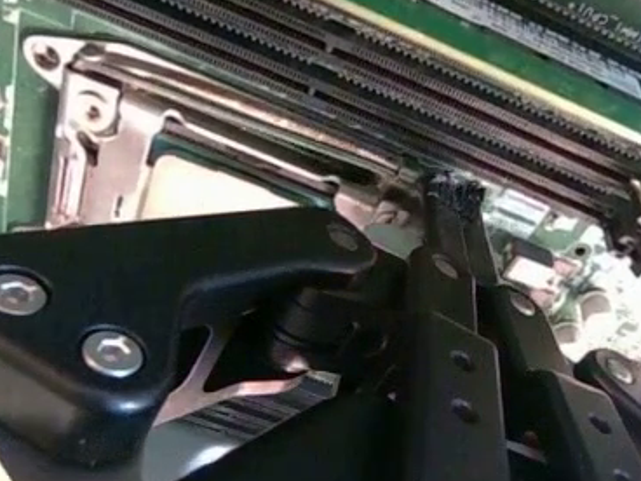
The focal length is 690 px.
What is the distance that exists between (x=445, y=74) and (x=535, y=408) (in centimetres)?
7.2

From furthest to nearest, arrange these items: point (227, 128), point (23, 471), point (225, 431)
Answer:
point (225, 431) → point (227, 128) → point (23, 471)

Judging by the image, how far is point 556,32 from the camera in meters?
0.120

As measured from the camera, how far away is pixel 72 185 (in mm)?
164

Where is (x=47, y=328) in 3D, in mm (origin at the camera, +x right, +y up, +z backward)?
(-28, -9, -74)

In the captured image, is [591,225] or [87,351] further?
[591,225]

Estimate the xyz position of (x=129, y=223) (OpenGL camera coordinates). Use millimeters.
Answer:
(-26, 2, -96)

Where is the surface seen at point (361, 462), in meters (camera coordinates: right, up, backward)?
(0.005, -0.025, -0.077)

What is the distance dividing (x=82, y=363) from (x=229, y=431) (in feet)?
0.582

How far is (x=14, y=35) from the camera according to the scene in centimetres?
14.9

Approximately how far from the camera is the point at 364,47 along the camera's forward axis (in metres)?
0.133

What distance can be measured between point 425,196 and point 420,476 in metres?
0.086

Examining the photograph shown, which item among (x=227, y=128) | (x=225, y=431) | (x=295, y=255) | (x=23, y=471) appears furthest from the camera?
(x=225, y=431)

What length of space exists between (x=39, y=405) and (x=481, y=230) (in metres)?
0.099

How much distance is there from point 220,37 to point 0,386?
85 mm

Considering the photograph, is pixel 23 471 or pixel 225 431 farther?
pixel 225 431

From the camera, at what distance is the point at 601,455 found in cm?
8.2

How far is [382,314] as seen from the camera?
0.110 meters

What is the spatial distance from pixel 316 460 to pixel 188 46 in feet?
0.301

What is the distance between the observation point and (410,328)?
0.096m

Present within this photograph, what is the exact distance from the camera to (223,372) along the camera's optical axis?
0.347ft

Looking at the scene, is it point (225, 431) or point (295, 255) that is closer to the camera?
point (295, 255)

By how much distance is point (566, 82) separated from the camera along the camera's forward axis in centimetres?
10.6
